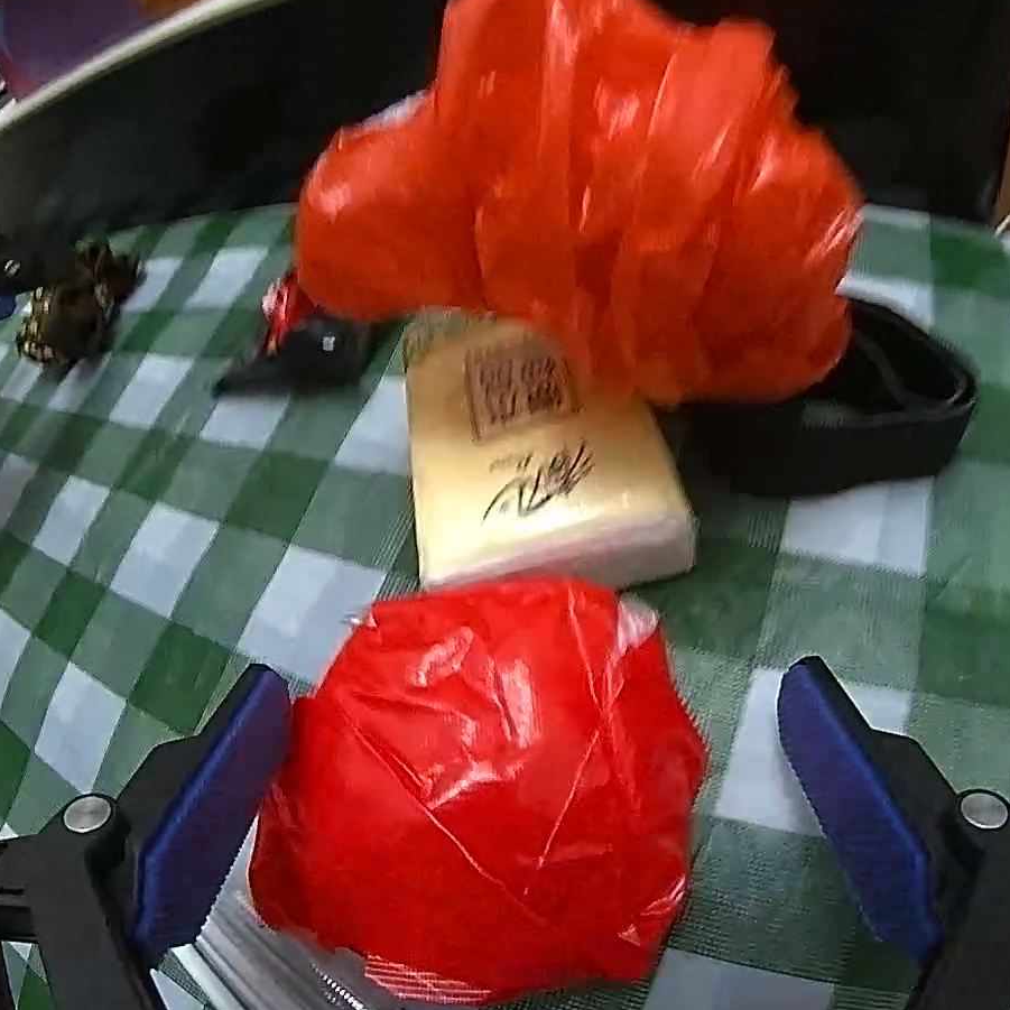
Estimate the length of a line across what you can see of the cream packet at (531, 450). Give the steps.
Real span ≈ 5.5 cm
Edges: (409, 450), (670, 450)
Span in the image = 670 − 409 = 261 px
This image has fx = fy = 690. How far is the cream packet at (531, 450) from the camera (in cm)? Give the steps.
Distance = focal length × real span ÷ span in the image = 690 × 5.5 ÷ 261 = 14.5 cm
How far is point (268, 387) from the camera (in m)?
0.21
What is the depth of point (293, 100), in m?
0.22
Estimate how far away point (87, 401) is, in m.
0.24
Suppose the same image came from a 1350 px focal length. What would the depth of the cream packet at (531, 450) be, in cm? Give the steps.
Distance = focal length × real span ÷ span in the image = 1350 × 5.5 ÷ 261 = 28.4 cm
